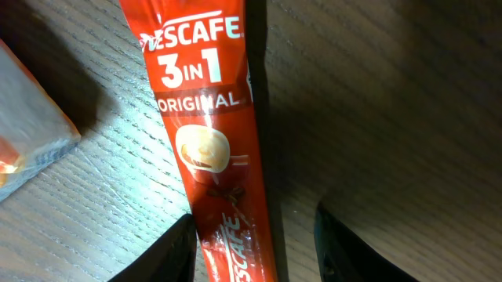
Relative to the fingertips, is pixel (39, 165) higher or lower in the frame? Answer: Higher.
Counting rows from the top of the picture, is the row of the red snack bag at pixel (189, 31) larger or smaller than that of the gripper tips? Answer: Smaller.
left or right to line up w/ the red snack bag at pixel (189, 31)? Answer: Left.
